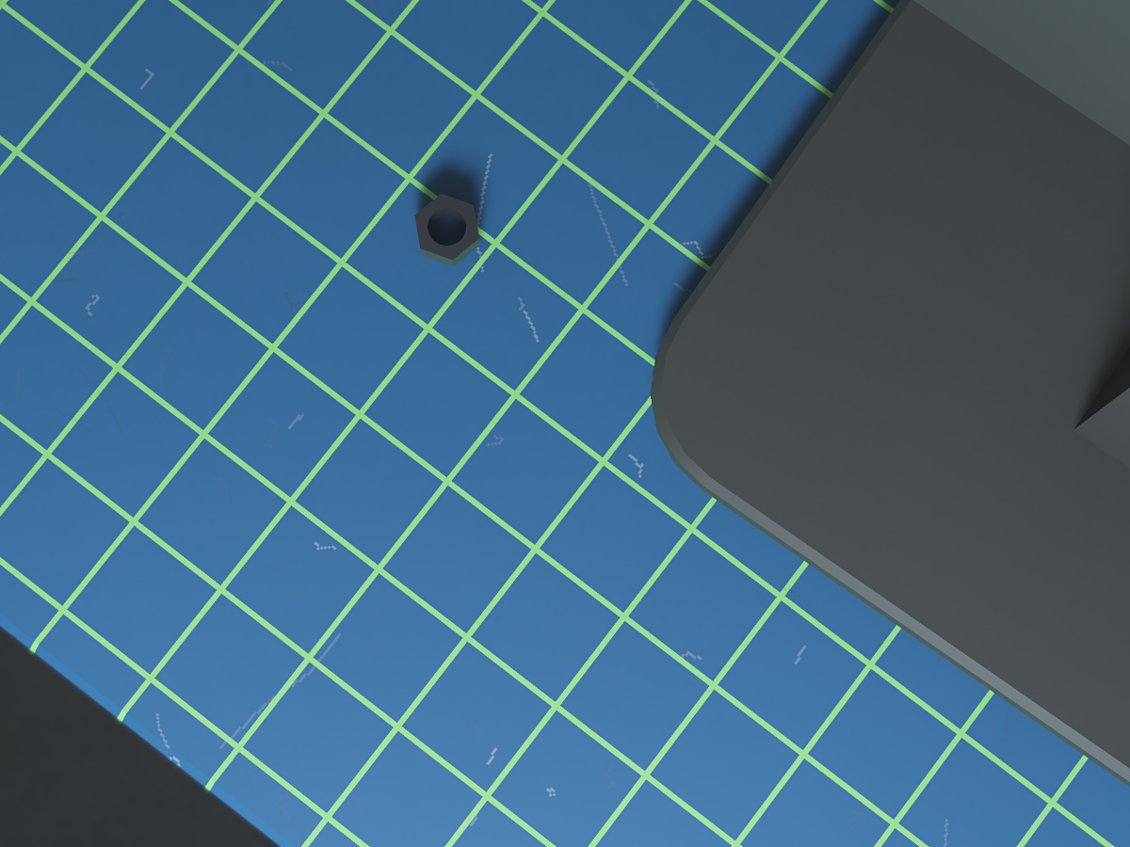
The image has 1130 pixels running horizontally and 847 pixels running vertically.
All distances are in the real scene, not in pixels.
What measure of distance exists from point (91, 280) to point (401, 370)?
7.0 centimetres

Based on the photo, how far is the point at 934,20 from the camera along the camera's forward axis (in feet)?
1.84

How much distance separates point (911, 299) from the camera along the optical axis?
1.804 feet

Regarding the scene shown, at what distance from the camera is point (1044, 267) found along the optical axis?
0.55 metres

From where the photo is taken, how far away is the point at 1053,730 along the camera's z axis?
540mm

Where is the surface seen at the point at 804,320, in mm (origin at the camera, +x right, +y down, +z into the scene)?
(51, -22, 549)

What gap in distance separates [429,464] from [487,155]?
0.07 metres

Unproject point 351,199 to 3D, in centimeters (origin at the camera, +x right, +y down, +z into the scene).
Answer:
(-4.6, -4.8, 56.2)

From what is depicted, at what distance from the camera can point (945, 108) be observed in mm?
557

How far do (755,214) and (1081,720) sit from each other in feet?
0.41

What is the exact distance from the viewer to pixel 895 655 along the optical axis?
548 mm

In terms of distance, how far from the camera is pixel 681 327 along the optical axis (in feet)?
1.80

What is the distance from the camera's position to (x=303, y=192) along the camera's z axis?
0.56 meters

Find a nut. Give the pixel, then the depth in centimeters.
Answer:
(442, 210), 55.6 centimeters

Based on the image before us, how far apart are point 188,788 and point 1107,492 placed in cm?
83.4
